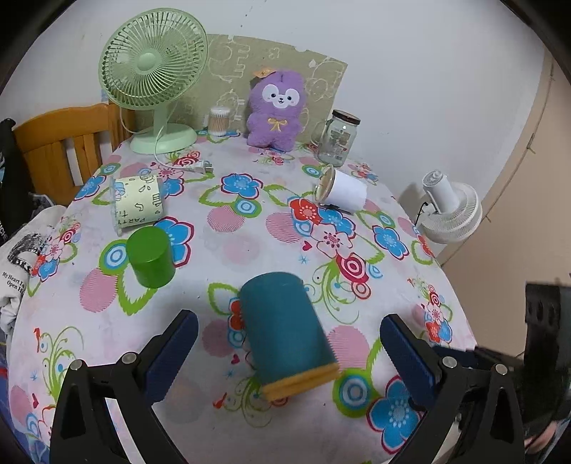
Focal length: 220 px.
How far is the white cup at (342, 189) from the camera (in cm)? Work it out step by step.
Physical size ≈ 6.0 cm
Endpoints: (336, 207), (348, 174)
Size in pixels = √((348 - 336)² + (207 - 174)²) = 35 px
Distance = focal length · physical size / size in pixels = 220 · 6.0 / 35 = 37.7 cm
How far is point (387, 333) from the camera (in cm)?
10.1
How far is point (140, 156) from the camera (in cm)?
36.7
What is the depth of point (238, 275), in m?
0.248
